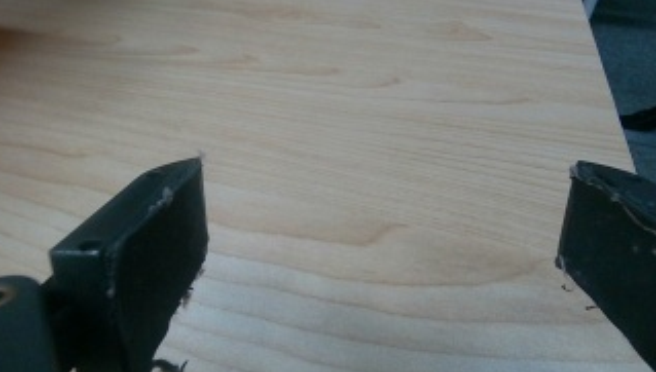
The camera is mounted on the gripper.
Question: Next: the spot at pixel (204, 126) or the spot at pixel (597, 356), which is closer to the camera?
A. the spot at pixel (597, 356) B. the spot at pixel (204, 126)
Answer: A

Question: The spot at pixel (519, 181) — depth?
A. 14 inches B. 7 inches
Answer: B

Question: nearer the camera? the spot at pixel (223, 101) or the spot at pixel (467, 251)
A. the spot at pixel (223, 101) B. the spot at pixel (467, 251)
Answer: B

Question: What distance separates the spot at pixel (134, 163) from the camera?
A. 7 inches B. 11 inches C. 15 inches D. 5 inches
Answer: A

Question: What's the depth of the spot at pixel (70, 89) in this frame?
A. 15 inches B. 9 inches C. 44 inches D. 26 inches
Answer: B

